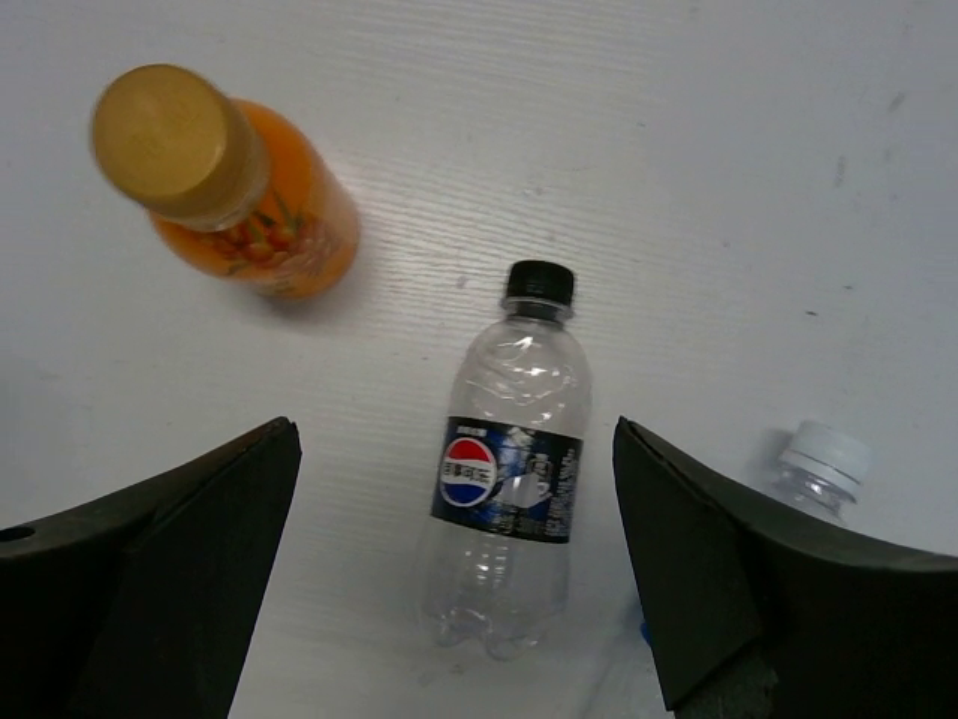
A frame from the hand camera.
Input: Claim one: the blue label at [506, 478] sits left of the orange bottle at [237, 190]. Claim two: the blue label at [506, 478] sits right of the orange bottle at [237, 190]. Which claim is true, the first claim or the second claim?
Output: the second claim
Input: Which is safer from a crop that removes the bottom part of the photo, the blue label at [506, 478] or the orange bottle at [237, 190]?
Output: the orange bottle
Input: If the blue label at [506, 478] and the orange bottle at [237, 190] were accidentally swapped, on which side of the blue label at [506, 478] would the orange bottle at [237, 190] then be, right or left?
Output: right
